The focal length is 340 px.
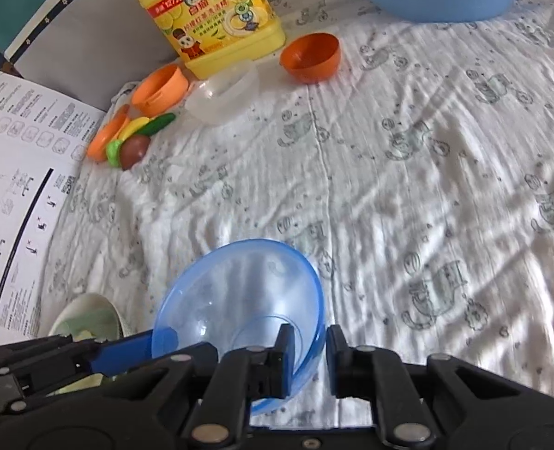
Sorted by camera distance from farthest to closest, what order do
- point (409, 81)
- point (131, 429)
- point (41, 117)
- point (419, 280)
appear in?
point (41, 117), point (409, 81), point (419, 280), point (131, 429)

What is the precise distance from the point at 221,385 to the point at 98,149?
1.837ft

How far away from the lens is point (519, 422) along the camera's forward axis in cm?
4.5

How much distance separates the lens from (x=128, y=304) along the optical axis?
304 mm

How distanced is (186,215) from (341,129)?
0.545ft

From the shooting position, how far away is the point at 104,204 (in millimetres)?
421

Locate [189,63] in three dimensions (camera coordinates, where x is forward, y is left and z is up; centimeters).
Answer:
(44.8, 12.9, 23.4)

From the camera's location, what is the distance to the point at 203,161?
14.23 inches

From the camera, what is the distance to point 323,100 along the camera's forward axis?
0.329m

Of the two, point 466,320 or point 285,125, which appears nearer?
point 466,320

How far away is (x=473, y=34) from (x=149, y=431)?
415mm

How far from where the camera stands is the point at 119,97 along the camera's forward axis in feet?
1.957

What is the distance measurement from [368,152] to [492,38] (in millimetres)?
209

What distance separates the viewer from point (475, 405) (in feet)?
0.179

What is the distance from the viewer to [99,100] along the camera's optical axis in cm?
68.5

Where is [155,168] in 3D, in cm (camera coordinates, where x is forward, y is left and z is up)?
(40.1, 15.0, 7.0)

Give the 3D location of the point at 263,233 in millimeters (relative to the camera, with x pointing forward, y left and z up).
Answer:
(271, 10, -6)

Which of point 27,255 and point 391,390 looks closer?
point 391,390

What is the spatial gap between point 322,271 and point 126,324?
0.625 feet

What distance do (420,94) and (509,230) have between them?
0.514ft

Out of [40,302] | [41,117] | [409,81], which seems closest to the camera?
[409,81]

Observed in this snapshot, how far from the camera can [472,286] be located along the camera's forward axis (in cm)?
17.9

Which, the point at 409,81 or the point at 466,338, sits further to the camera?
the point at 409,81
